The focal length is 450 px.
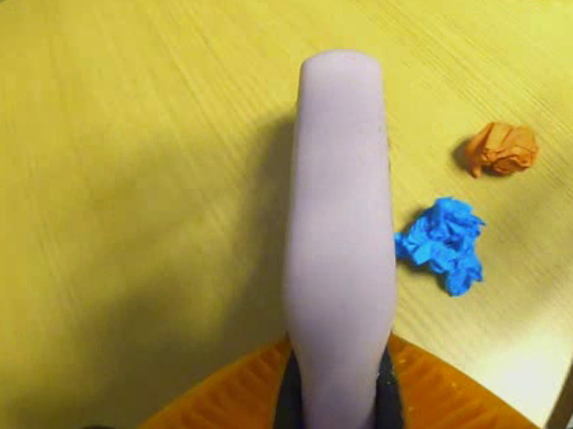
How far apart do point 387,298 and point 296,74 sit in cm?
15.9

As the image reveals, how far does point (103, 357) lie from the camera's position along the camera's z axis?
189 mm

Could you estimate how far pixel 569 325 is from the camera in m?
0.166

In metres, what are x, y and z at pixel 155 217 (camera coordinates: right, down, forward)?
(-0.064, 0.003, 0.208)

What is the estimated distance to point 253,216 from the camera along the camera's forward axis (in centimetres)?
20.2

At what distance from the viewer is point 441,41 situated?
0.222 metres

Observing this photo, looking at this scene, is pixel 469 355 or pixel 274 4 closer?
pixel 469 355

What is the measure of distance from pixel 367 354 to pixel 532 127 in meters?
0.166

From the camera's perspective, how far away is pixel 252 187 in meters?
0.207

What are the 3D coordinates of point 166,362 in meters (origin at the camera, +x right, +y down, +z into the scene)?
(-0.055, 0.078, 0.185)

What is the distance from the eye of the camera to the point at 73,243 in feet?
0.687

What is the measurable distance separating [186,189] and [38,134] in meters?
0.113

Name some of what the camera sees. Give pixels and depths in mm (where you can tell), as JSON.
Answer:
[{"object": "orange paper scrap", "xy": [502, 146], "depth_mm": 183}, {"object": "small broom", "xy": [339, 217]}, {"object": "crumpled blue paper scrap", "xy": [443, 243], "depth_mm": 181}, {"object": "yellow wooden desktop", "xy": [47, 190], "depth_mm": 222}]

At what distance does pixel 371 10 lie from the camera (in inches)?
9.28

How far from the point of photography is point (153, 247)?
203mm

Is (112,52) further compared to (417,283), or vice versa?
(112,52)
